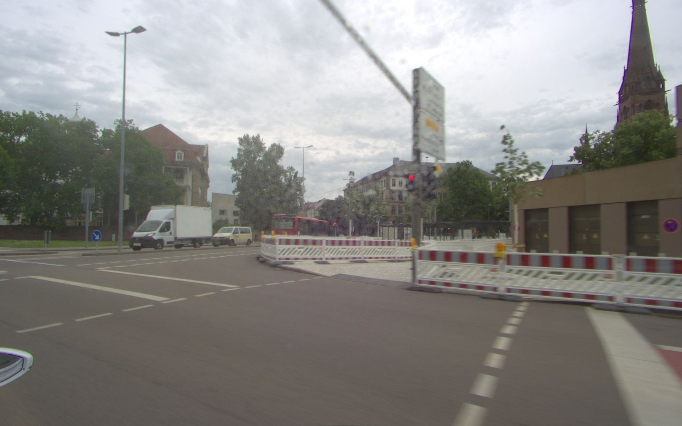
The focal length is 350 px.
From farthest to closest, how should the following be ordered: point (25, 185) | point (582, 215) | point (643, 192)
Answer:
1. point (25, 185)
2. point (582, 215)
3. point (643, 192)

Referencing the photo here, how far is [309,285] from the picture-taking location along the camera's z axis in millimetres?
9670

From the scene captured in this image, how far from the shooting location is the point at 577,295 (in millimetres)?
7278

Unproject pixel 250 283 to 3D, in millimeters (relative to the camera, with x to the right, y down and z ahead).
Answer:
(-2471, 1693, 9524)

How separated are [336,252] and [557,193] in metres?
14.9

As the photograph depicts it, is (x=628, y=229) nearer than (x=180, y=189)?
Yes

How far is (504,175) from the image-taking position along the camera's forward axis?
14.1 metres

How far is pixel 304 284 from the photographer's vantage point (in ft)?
32.1

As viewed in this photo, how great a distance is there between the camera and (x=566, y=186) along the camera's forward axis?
1969 cm

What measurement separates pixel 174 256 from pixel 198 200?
58.8 metres

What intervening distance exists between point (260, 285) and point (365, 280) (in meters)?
3.40

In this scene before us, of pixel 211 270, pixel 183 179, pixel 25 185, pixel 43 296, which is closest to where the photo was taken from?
pixel 43 296

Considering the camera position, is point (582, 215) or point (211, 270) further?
point (582, 215)

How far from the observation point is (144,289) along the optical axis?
850 centimetres

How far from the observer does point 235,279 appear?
33.9ft

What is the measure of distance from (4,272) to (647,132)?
72444 millimetres

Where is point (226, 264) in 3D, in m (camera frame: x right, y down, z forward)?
(-5.01, 1.88, 15.15)

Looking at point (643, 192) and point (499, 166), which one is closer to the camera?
point (499, 166)

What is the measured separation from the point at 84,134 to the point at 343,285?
61.9m

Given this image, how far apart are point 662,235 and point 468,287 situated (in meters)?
13.0

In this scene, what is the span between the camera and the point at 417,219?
33.9ft

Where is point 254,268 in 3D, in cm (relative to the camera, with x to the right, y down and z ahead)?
(-348, 189, 1390)

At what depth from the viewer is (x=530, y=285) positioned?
31.9ft
